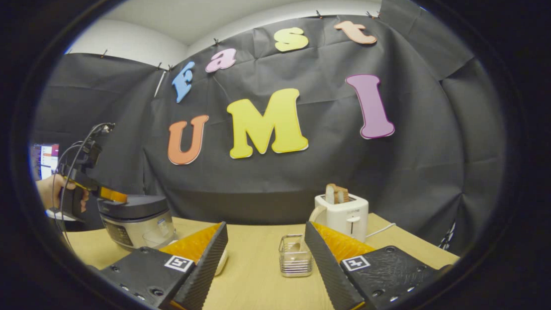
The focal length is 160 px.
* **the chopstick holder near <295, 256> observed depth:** 26.9 cm
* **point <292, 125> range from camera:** 64.5 cm
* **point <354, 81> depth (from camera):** 54.9 cm
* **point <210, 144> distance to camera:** 77.8 cm
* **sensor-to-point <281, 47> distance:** 73.5 cm
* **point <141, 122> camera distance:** 90.4 cm
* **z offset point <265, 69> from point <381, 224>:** 27.2 cm
